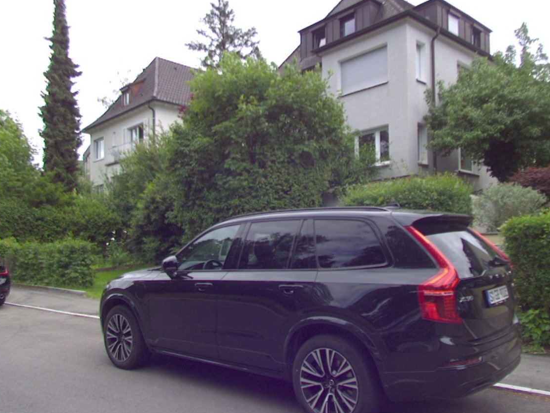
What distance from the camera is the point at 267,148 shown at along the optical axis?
13018 millimetres

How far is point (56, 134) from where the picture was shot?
2964 centimetres

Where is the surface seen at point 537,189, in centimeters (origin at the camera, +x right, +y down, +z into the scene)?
(658, -40, 1255)

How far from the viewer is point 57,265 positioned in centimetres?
1385

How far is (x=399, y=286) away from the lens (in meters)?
3.53

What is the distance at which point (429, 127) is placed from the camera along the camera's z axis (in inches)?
692

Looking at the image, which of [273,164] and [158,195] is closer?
[273,164]

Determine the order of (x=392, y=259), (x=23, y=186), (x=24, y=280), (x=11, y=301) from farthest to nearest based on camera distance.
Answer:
(x=23, y=186), (x=24, y=280), (x=11, y=301), (x=392, y=259)

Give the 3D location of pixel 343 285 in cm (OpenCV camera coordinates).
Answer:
(56, 62, 399)

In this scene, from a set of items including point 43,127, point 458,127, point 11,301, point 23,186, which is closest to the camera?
point 11,301

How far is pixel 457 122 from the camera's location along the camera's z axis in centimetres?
1625

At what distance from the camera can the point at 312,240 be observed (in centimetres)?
425

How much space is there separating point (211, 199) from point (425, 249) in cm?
1012

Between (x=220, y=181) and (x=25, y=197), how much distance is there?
10.4 metres

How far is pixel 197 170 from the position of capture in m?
13.2

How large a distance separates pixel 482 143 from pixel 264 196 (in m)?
7.51

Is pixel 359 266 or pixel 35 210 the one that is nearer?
pixel 359 266

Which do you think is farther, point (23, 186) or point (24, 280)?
point (23, 186)

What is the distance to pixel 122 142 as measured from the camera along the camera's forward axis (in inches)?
1202

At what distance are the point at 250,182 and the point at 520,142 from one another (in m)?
8.91

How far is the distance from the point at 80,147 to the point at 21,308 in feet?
69.3

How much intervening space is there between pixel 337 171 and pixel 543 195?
5735 millimetres

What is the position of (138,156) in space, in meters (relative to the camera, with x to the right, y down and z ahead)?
(-6.42, -2.27, 22.99)
